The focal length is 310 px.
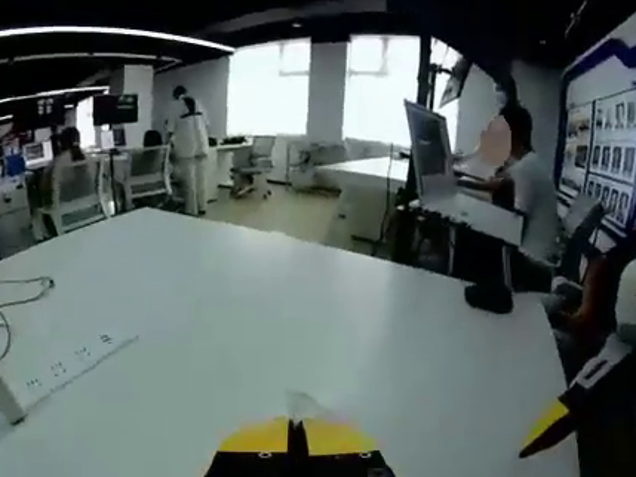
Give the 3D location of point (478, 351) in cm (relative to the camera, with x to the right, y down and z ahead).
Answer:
(23.0, 15.3, 38.2)

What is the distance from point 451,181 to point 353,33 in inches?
175.84

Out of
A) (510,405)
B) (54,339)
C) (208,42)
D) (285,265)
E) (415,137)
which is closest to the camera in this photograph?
(510,405)

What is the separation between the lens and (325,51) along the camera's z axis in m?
4.455

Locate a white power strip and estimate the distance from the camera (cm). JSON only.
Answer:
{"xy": [61, 362], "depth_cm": 27.7}

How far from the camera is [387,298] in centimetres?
51.0

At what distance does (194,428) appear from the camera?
240 millimetres

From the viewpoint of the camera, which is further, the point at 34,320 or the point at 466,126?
the point at 466,126

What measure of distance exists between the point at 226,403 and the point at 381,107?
187.59 inches

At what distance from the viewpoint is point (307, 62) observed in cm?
461.5

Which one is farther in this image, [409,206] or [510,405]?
[409,206]

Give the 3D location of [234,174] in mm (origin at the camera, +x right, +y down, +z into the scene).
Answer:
(-1199, -962, 4426)

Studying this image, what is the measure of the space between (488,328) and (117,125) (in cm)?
383.2

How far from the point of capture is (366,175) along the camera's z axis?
2046 mm

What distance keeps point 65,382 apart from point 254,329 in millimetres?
262

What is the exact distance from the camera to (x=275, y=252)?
0.661m

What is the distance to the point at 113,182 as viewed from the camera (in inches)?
115.98

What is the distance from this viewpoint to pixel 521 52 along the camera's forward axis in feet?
10.321
